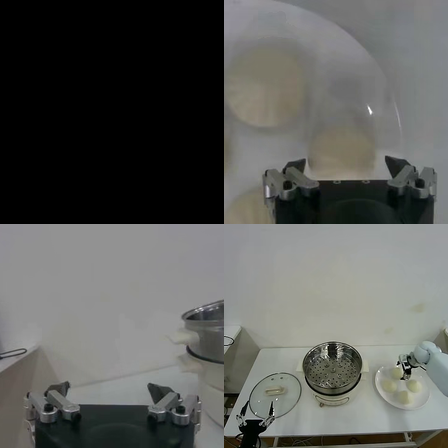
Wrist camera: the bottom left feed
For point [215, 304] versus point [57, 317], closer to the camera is point [215, 304].
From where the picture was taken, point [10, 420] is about 82.5cm away.
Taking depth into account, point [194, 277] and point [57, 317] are 51.0cm apart.
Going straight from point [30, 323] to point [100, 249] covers 37.8cm.
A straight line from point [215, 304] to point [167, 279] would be 24.3cm long.
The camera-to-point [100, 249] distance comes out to 70.4cm.
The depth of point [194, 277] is 70.6cm.
